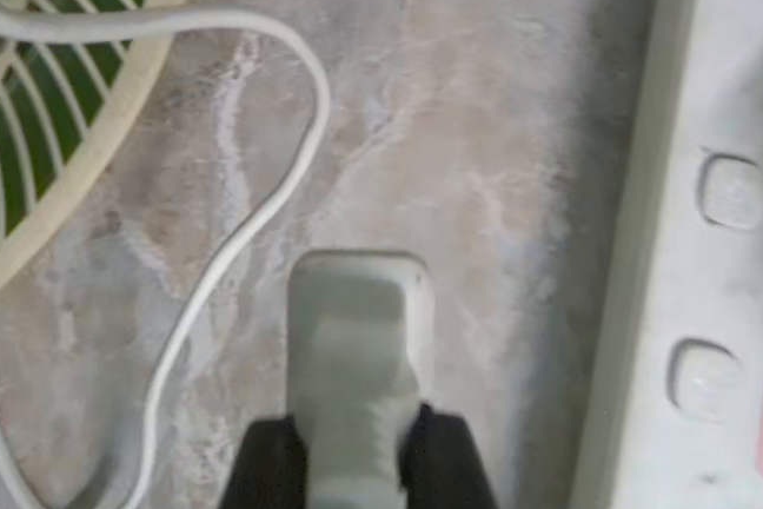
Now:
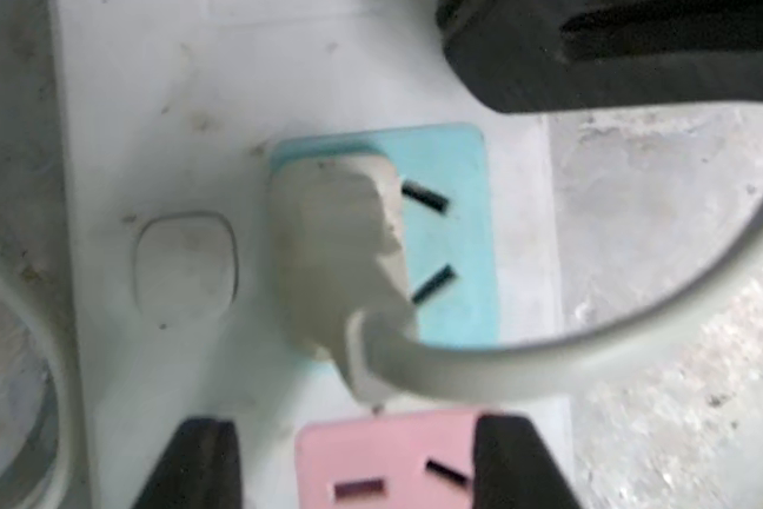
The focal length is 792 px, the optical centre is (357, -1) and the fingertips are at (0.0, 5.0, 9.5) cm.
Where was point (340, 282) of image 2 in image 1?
out of view
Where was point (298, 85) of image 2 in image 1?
out of view
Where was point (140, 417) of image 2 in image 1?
[680, 276]
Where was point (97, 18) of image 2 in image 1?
[717, 21]
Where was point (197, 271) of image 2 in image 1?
[744, 196]
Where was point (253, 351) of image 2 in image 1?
out of view
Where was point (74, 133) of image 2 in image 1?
[681, 86]
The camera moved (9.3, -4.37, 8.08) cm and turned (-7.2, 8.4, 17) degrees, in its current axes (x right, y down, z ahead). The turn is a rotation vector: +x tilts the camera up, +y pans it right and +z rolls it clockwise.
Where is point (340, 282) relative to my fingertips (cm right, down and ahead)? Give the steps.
In image 1: out of view, so can't triangulate
Depth ~ 10.3 cm
Right of the camera ~ -0.2 cm
Down from the camera ~ 3.4 cm
Offset = (right, down, depth) - fingertips = (-0.2, 3.4, 10.3) - (0.0, 5.0, 9.5) = (-0.2, -1.6, 0.8) cm
Between the fingers? maybe
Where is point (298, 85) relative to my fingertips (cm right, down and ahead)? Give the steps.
In image 1: out of view, so can't triangulate
Depth ~ 12.4 cm
Right of the camera = (x - centre x) * depth / focal length = (298 - 357) * 12.4 / 792 = -0.9 cm
Down from the camera = (y - centre y) * depth / focal length = (85 - (-1)) * 12.4 / 792 = 1.3 cm
Offset = (right, down, depth) - fingertips = (-0.9, 1.3, 12.4) - (0.0, 5.0, 9.5) = (-0.9, -3.7, 2.9) cm
Between the fingers? no
